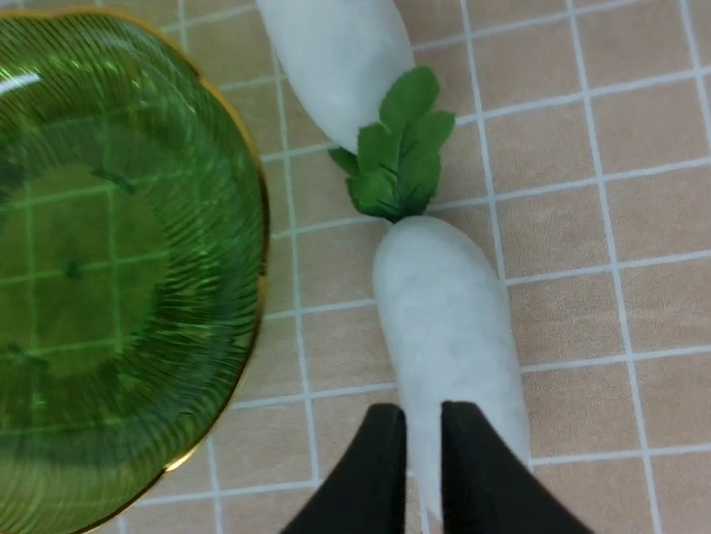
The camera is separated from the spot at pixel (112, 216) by 28.3 cm.
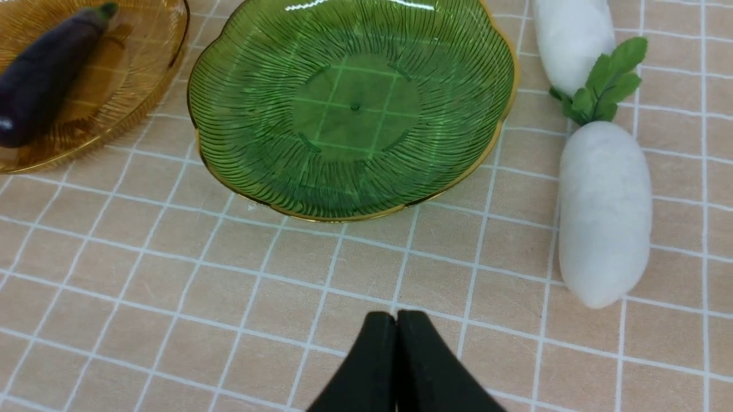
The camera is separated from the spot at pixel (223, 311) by 36.2 cm.
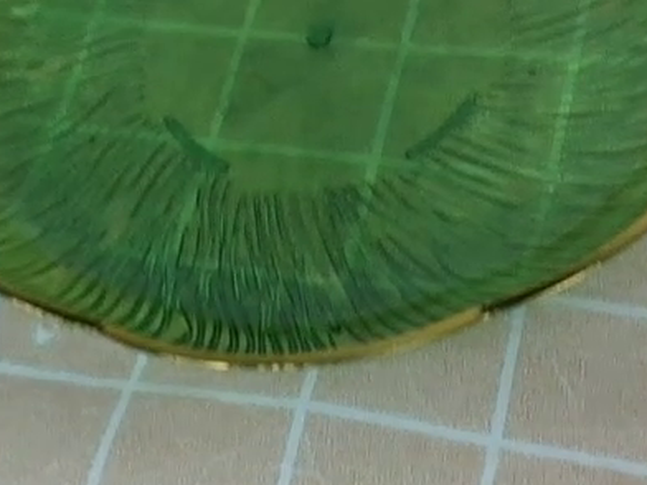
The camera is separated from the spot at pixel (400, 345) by 34.6 cm.
